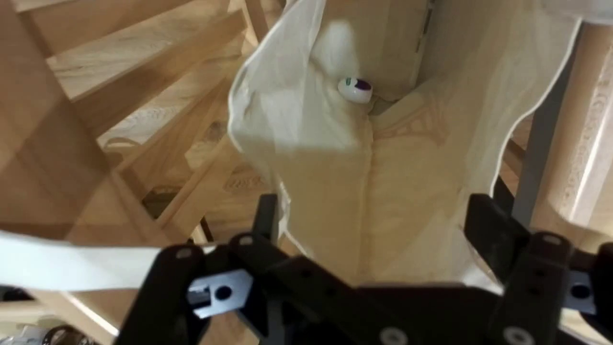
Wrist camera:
Operator: Is it more than 600 millimeters from the camera to the spot at pixel (413,29)?
Robot: No
Operator: Not the pixel distance, the real one: how far is the spot at pixel (413,29) from the spot at pixel (414,90)? Roughly is fine.
Robot: Estimated: 75 millimeters.
Operator: Find the depth of the spot at pixel (84,262). Roughly is fine.
Robot: Estimated at 153 millimeters.
Operator: what depth is the spot at pixel (414,90) at
Roughly is fine.
Robot: It's roughly 466 millimeters from the lens.
Operator: Say whether the spot at pixel (333,64) is located less than 210 millimeters from the camera that shot this.
Robot: No
